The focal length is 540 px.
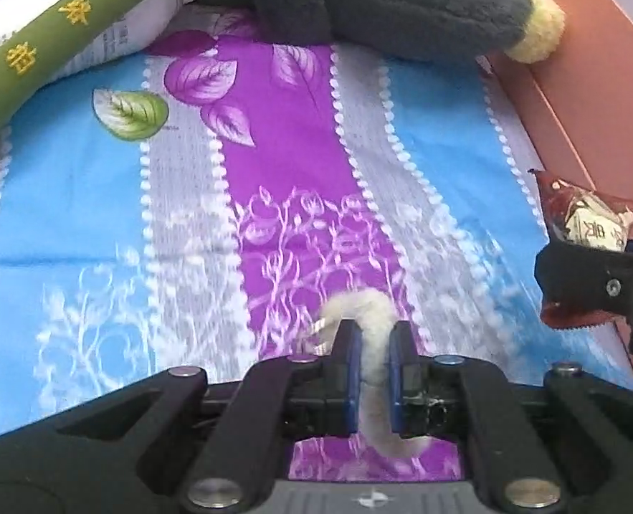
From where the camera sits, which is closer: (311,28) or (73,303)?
(73,303)

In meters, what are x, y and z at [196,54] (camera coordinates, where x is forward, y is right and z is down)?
(0.315, -0.078, -0.125)

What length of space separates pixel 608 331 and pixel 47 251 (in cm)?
29.8

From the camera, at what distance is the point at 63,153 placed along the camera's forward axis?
0.840 feet

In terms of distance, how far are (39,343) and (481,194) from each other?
256 millimetres

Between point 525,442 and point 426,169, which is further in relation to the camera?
point 426,169

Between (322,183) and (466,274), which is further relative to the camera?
(322,183)

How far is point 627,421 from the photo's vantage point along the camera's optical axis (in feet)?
0.248

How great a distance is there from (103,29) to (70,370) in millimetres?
167

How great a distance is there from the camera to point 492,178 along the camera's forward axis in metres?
0.326

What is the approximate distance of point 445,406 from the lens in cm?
9.8

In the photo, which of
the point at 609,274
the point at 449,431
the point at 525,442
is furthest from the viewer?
the point at 609,274

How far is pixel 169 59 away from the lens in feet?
0.986

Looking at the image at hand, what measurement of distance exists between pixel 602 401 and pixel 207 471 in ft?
0.216

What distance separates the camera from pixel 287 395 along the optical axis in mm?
94

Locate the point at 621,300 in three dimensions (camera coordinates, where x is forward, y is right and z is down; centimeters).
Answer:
(13.2, 8.4, 1.3)

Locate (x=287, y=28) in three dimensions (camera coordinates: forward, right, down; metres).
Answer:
(0.322, -0.021, -0.145)

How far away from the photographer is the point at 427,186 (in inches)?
12.00

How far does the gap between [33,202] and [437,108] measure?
0.259 metres

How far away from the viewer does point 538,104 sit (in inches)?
13.50

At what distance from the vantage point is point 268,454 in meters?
0.071

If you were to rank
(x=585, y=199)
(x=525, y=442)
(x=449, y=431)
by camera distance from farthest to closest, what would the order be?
1. (x=585, y=199)
2. (x=449, y=431)
3. (x=525, y=442)

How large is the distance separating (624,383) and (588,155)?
5.63 inches
